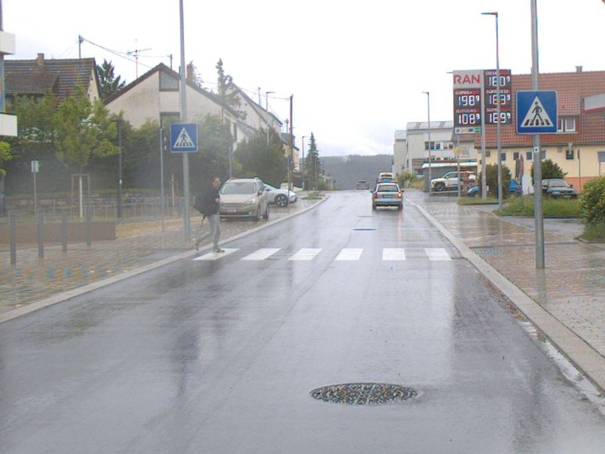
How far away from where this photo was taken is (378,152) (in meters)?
19.6

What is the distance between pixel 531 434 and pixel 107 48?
1608cm

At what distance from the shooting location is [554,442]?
19.2 metres

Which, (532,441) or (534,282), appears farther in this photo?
(532,441)

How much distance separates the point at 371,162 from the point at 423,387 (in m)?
11.5

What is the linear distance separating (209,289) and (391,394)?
1740cm

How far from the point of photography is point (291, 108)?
29.9 metres

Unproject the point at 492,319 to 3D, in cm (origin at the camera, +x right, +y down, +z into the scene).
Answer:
(341, 159, 1916)

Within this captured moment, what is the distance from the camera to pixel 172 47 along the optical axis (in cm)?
2949

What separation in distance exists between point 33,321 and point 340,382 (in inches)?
215

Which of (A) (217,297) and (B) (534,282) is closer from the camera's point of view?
(B) (534,282)

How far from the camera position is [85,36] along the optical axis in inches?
1147

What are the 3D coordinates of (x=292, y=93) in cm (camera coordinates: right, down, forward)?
(-28, -353, 2982)

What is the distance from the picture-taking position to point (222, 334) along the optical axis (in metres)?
29.7

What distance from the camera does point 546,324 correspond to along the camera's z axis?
11750 millimetres

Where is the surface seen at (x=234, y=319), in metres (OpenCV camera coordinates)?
(-1.82, 2.39, 29.64)

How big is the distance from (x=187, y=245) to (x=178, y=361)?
5.87m

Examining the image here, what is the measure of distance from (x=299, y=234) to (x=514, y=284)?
14.9 meters

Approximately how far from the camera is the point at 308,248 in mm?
25954

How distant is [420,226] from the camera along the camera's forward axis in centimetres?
1948

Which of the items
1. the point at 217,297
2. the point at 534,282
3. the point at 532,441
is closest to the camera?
the point at 534,282

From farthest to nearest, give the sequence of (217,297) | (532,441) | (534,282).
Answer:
1. (217,297)
2. (532,441)
3. (534,282)
